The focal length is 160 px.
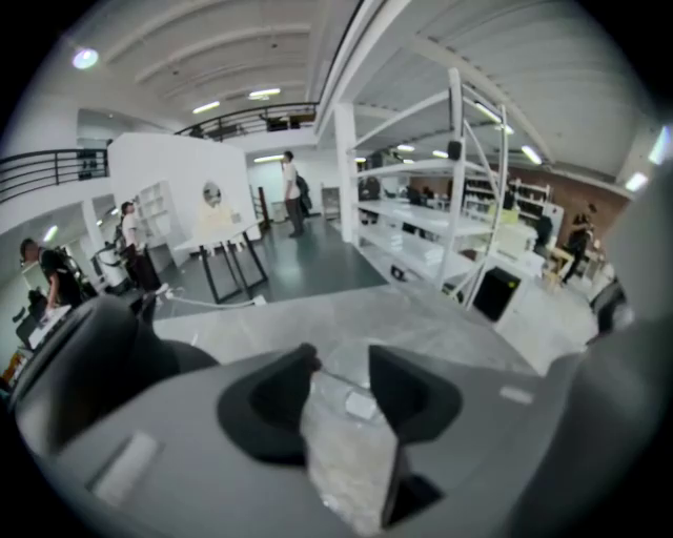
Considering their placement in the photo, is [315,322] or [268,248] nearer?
[315,322]

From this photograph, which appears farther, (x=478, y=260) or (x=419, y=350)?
(x=478, y=260)

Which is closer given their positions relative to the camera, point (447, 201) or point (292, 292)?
point (292, 292)

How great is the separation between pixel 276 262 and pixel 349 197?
155.5 cm

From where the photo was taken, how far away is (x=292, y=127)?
3.553 meters

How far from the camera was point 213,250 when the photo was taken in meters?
2.859

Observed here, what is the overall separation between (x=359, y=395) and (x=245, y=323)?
0.270 metres

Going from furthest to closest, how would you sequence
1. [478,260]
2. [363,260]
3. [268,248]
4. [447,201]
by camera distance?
[447,201] → [268,248] → [363,260] → [478,260]

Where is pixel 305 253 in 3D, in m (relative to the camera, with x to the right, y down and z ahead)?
(-0.529, -0.259, 2.514)

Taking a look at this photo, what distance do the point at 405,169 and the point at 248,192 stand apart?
119.42 inches

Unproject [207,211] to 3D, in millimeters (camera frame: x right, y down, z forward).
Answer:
(-2682, -1197, 2601)

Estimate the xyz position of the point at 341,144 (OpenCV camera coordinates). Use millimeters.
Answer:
(46, -1934, 2060)

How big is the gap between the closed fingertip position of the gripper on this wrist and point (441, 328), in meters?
0.249

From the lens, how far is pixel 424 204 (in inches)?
79.54

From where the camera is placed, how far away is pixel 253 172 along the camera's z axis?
444.1 cm

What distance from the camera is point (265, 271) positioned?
6.757 ft

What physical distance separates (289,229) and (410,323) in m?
4.201

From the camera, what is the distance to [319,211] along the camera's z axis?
562.5 centimetres

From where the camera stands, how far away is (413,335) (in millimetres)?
258

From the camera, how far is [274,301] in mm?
1488

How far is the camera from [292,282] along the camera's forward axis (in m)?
1.794

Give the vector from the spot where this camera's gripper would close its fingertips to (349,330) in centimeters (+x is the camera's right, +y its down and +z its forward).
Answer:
(1.3, 6.0, 17.3)

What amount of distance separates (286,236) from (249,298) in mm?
2228

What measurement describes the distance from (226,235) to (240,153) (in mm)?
2638

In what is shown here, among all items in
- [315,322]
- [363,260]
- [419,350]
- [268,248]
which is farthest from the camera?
[268,248]

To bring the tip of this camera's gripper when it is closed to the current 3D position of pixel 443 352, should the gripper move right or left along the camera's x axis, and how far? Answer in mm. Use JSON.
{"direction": "right", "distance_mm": 167}

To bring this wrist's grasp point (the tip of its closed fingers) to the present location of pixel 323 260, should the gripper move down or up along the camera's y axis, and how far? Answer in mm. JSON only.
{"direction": "up", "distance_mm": 193}
